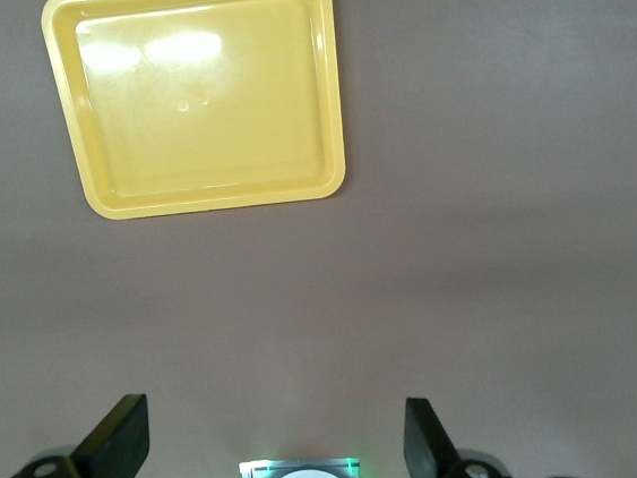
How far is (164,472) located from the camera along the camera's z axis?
2.330ft

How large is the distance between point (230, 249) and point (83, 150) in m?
0.222

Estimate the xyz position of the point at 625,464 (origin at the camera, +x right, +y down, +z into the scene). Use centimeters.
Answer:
(50.7, 37.4, 72.3)

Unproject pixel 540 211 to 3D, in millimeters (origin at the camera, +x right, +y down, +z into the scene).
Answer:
(301, -38, 599)

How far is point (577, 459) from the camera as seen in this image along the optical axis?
71.8 cm

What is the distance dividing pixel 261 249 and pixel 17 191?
1.104ft

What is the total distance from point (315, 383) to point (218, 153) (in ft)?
1.208

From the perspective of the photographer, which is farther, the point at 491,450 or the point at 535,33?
the point at 491,450

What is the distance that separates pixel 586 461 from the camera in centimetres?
72.0

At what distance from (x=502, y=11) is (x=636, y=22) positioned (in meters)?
0.163

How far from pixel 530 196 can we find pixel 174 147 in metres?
0.476

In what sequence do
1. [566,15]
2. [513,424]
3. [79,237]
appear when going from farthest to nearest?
[513,424], [79,237], [566,15]

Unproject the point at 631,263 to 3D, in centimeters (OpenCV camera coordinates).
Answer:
(44.4, 3.5, 62.3)

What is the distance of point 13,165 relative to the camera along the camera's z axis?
0.566 metres

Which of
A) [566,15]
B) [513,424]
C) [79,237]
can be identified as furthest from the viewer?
[513,424]

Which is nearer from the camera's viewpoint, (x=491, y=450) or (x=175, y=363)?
(x=175, y=363)

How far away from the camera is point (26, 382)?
25.86 inches

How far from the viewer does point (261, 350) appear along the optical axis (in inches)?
25.57

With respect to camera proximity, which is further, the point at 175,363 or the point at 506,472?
the point at 506,472

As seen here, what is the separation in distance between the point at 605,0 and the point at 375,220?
377mm

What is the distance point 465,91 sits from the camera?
0.554 metres

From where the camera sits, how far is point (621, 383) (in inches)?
26.72

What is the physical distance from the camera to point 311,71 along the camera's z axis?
545 millimetres
